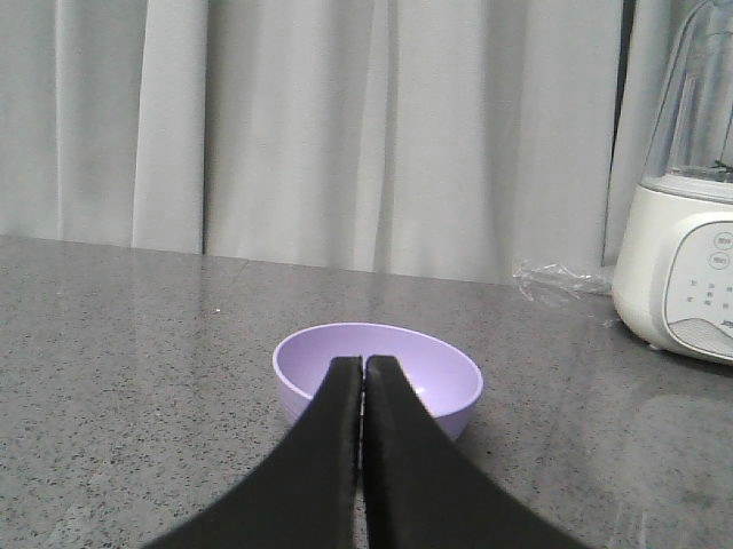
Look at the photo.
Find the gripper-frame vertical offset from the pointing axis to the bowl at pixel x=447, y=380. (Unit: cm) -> down 15.1 cm
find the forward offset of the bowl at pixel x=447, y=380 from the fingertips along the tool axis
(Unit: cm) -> approximately 23.5 cm
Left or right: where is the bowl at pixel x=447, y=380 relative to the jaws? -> right
